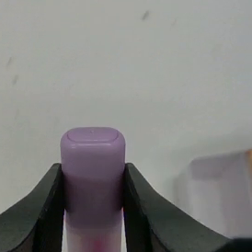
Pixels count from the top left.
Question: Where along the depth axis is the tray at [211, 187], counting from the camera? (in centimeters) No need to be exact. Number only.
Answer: 40

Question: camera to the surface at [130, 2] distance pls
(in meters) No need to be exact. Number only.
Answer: 0.49

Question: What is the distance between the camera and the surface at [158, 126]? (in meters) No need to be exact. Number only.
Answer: 0.43

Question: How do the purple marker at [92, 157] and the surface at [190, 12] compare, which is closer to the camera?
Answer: purple marker at [92, 157]

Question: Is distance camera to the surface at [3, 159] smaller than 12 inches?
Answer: no

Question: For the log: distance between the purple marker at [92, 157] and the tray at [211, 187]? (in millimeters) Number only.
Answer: 296

